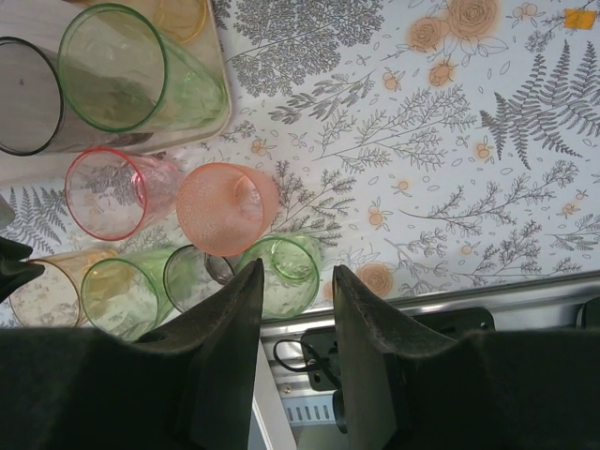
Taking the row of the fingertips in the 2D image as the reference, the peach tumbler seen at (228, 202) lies above it.
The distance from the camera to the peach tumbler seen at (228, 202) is 39.3 centimeters.
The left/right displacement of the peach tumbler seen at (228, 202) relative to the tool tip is 7.8 centimeters left.
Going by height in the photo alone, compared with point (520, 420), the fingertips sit higher.
